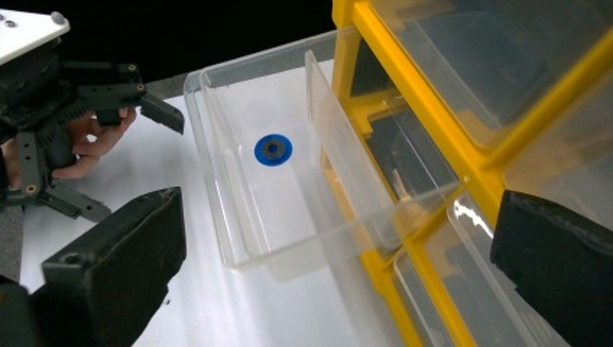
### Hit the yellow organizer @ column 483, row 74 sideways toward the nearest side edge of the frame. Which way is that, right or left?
right

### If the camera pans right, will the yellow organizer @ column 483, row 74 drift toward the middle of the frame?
yes

